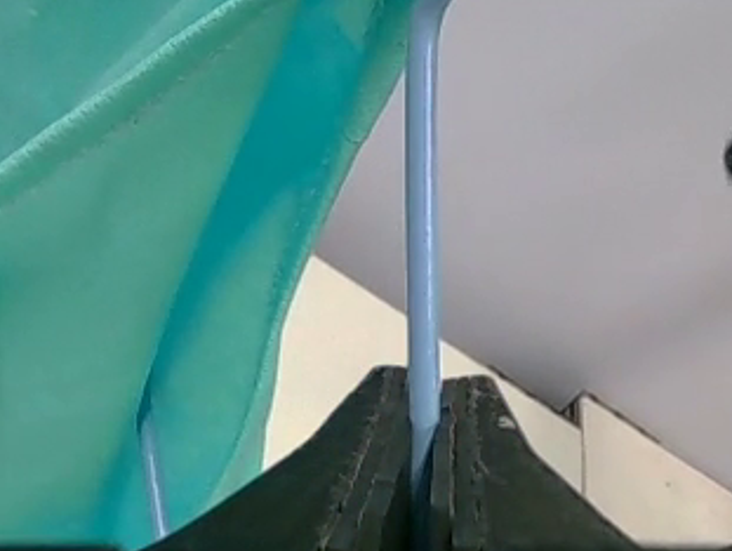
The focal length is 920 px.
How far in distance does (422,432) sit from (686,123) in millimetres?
629

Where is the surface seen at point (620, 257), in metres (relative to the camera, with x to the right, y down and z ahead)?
(0.212, -0.015, 0.750)

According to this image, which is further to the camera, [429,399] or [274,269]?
[274,269]

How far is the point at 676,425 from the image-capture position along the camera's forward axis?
825mm

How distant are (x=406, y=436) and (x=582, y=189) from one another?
639mm

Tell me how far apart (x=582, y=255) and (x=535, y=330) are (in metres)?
0.09

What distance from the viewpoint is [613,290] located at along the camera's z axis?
76.7 cm

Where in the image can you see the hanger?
(420,177)

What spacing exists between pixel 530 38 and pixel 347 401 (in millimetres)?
596

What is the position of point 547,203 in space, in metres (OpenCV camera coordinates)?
(0.148, -0.058, 0.738)

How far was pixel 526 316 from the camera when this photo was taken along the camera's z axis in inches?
31.29

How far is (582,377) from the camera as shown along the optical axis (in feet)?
2.68

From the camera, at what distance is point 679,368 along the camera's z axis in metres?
0.79

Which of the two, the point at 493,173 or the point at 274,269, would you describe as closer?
the point at 274,269

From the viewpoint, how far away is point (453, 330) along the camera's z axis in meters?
0.81

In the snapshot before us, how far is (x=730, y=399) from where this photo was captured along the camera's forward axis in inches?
31.50

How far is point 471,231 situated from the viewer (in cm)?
76.3
